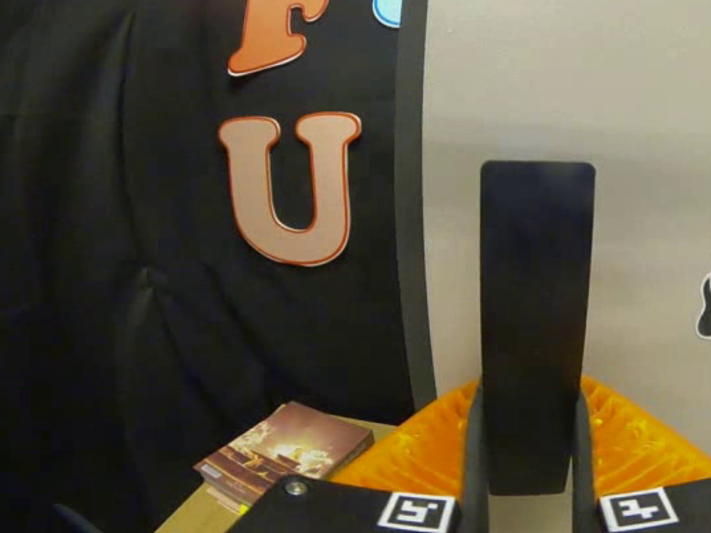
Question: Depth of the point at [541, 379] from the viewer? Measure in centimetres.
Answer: 12.1 cm.

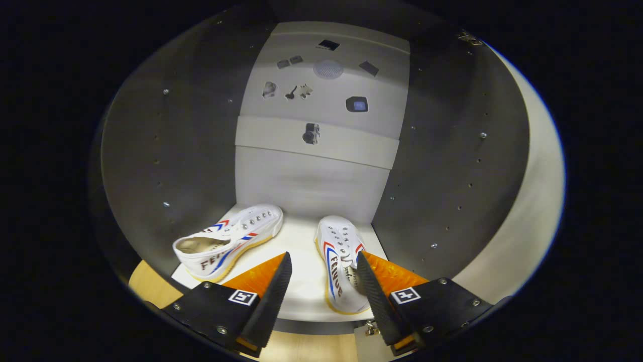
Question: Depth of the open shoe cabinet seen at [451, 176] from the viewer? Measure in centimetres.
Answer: 15.0 cm.

